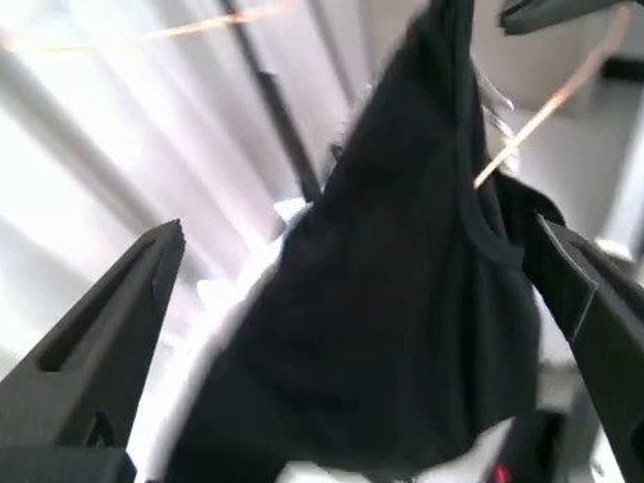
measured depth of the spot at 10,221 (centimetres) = 92
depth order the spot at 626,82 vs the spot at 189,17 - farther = spot at 626,82
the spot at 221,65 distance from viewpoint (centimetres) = 122
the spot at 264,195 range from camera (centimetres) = 149
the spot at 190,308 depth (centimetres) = 142
